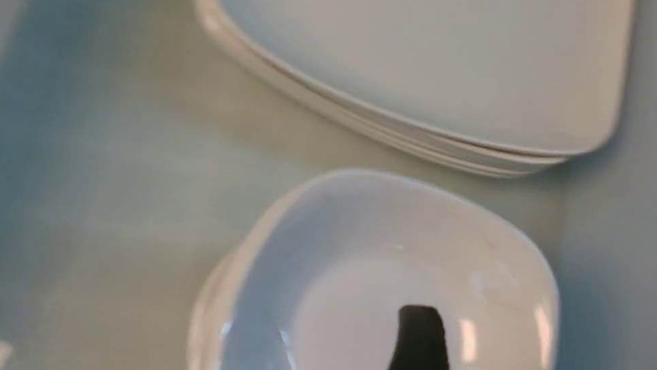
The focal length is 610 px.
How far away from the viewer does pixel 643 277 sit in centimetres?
28.9

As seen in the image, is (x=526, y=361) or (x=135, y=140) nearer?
(x=526, y=361)

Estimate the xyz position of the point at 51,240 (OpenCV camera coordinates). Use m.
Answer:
(-0.136, 0.028, 0.307)

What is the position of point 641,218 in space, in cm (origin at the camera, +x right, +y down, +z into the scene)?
(15.6, 1.7, 30.0)

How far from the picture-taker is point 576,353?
0.320 metres

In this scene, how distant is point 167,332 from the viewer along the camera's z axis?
30.6 cm

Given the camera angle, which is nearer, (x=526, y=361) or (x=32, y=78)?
(x=526, y=361)

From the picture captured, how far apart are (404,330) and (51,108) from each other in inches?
11.10

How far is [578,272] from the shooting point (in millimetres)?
335

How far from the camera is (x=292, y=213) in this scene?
23.1 centimetres

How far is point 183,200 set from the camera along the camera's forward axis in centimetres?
32.9

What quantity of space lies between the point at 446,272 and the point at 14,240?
0.208 metres

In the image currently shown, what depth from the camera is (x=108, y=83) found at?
0.339 meters

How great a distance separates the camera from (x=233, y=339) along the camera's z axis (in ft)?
0.715

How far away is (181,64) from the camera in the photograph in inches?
13.85

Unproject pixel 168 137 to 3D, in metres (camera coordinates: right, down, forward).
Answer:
(-0.087, -0.026, 0.337)

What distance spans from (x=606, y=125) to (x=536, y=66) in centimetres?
4.8

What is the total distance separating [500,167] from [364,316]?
13.3 cm

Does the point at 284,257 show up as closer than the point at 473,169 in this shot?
Yes

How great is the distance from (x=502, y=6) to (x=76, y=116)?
0.238 metres
